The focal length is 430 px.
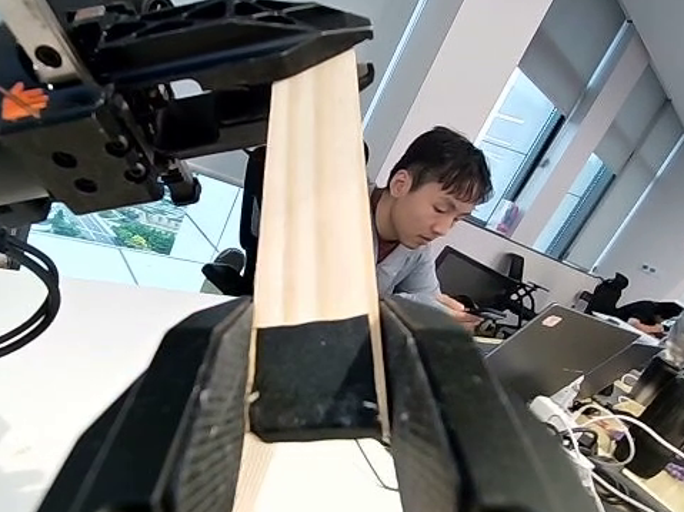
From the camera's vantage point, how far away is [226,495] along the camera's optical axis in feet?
0.227

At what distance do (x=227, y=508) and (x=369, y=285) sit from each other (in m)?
0.053

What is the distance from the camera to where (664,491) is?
2.814 ft

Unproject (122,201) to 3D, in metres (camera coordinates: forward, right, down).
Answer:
(0.145, -0.075, -0.018)

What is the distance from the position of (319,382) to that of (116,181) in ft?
0.324

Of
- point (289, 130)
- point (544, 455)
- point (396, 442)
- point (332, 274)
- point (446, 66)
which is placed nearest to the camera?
point (544, 455)

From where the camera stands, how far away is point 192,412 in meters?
0.059

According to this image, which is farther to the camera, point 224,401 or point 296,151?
point 296,151

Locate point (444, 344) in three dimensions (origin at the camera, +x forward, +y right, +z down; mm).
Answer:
(72, 17, 15)

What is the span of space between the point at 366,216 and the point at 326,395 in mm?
48

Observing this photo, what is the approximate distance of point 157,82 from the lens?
13.5 cm

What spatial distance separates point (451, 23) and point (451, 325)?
71.32 inches

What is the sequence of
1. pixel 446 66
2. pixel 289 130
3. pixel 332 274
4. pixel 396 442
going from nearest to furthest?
1. pixel 396 442
2. pixel 332 274
3. pixel 289 130
4. pixel 446 66

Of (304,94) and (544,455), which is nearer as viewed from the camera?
(544,455)

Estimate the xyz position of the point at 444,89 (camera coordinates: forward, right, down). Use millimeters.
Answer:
(1761, 400, -652)

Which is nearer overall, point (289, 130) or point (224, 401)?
point (224, 401)

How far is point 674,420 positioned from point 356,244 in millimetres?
1078

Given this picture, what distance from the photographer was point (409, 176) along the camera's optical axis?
3.089 ft

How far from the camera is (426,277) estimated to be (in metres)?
1.152

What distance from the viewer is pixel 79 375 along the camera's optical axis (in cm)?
41.9

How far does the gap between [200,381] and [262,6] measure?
12.3cm

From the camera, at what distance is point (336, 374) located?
0.088 meters

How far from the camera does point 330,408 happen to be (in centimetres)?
8.4
